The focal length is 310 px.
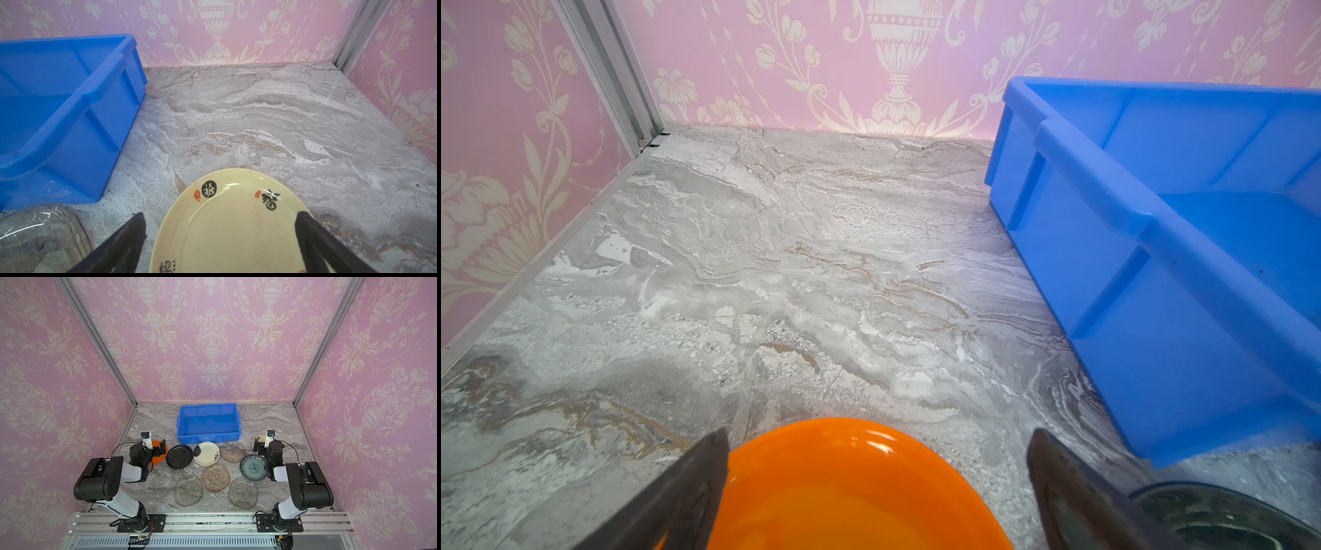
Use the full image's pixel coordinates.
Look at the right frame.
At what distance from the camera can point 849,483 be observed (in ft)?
0.435

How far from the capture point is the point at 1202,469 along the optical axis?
0.510ft

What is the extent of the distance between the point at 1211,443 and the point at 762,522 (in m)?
0.175

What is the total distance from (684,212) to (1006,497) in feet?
0.958

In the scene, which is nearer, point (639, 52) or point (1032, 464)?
point (1032, 464)

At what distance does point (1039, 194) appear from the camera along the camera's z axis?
0.210m

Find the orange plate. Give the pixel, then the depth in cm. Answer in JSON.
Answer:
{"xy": [845, 490], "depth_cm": 13.1}

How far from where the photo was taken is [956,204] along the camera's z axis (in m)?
0.294

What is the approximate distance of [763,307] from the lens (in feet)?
0.668

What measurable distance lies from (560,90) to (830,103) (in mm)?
271

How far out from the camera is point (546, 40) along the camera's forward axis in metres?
0.287

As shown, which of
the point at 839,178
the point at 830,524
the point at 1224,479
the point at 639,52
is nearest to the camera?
the point at 830,524

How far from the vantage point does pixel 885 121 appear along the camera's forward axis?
41.4 cm

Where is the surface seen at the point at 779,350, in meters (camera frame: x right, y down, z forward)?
(-0.059, 0.045, 0.184)

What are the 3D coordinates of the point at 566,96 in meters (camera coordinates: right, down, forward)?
(-0.313, -0.164, 0.309)

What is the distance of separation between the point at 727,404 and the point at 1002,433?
144 millimetres

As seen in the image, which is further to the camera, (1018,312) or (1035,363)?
(1018,312)

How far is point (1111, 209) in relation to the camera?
135 mm
